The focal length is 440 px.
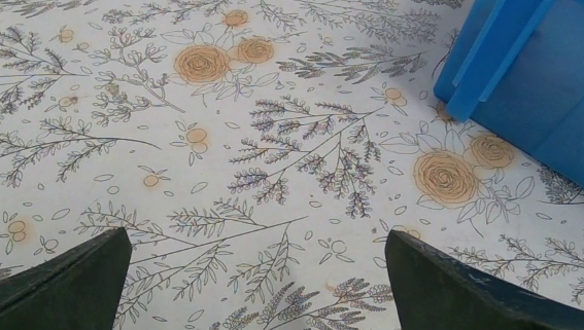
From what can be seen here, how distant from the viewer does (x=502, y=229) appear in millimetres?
262

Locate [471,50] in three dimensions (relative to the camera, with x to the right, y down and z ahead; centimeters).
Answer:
(10.1, -6.5, 26.2)

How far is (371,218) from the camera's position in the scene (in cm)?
25.9

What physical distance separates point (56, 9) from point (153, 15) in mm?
78

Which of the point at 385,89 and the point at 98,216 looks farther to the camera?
the point at 385,89

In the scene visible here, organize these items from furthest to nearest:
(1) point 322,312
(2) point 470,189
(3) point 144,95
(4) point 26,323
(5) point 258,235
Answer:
(3) point 144,95 → (2) point 470,189 → (5) point 258,235 → (1) point 322,312 → (4) point 26,323

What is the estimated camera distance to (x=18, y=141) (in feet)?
0.876

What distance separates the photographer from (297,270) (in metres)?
0.237

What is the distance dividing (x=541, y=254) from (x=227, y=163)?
18.8 centimetres

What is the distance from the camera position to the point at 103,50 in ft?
1.042

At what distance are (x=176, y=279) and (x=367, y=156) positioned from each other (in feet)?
0.453

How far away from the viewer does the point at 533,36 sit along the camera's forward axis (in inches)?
9.48

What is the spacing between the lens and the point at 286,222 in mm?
252

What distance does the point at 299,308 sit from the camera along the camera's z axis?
0.225 metres

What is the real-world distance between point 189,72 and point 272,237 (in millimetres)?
140

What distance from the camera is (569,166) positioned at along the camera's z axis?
0.279m

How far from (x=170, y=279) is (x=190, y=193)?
5.3 centimetres

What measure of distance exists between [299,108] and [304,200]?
0.071 m

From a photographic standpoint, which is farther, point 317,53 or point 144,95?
point 317,53

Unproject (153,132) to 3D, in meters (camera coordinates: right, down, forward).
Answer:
(-0.089, -0.021, 0.280)

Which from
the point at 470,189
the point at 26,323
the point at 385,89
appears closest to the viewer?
the point at 26,323

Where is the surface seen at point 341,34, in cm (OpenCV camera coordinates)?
(3.7, -10.0, 34.7)

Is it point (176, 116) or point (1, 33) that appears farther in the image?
point (1, 33)
